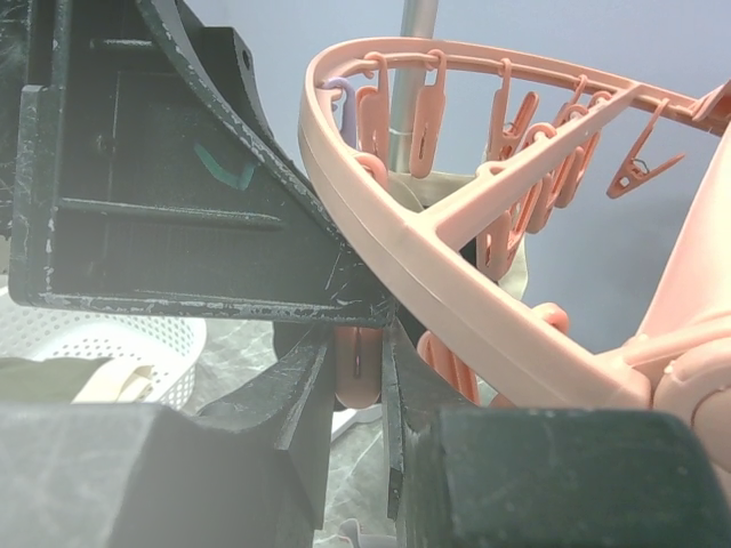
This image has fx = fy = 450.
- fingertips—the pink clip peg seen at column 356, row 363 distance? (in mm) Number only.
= 47
